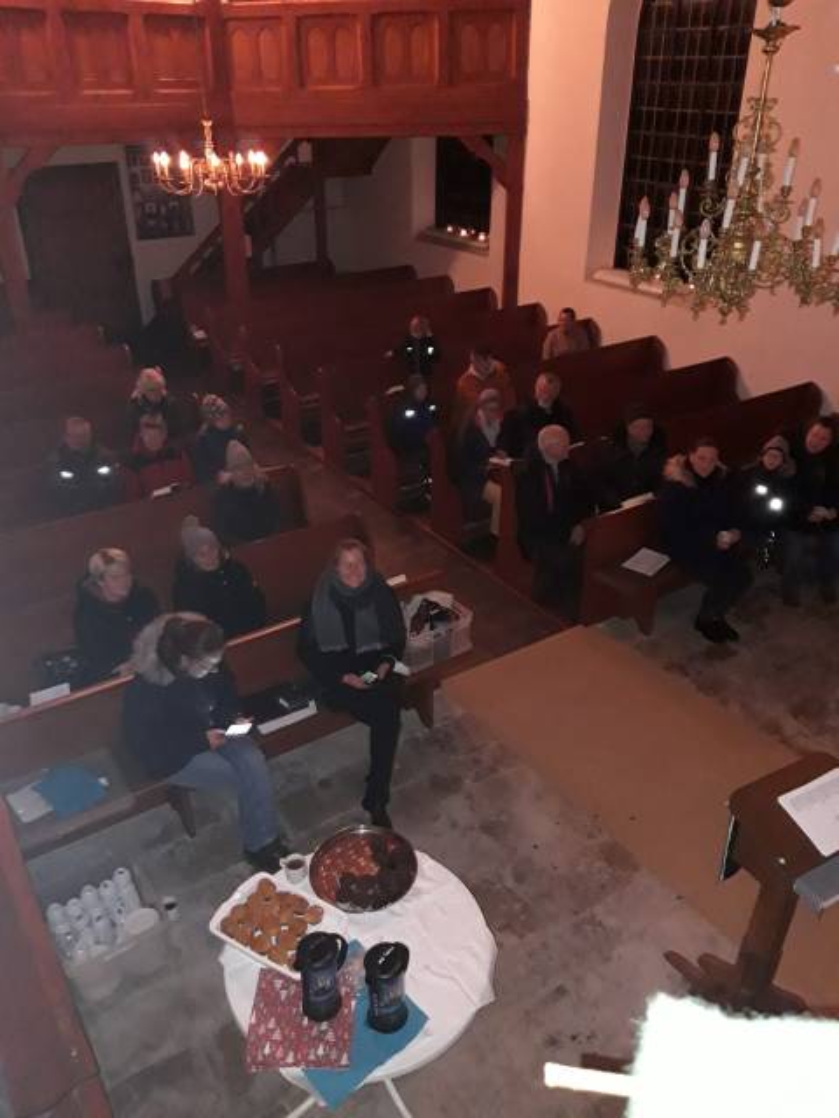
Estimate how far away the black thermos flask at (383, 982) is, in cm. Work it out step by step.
Edge pixels: (386, 942), (386, 1033)
Real size ≈ 30.8 cm
Size in the image = 1033 - 942 = 91 px
Focal length ≈ 910 px
Depth = focal length × real size / size in the image = 910 × 30.8 / 91 = 308.0 cm
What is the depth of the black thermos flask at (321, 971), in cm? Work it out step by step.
Edge pixels: (326, 931), (316, 1022)
Real size ≈ 30.7 cm
Size in the image = √((326 - 316)² + (1022 - 931)²) = 92 px
Depth = focal length × real size / size in the image = 910 × 30.7 / 92 = 303.7 cm
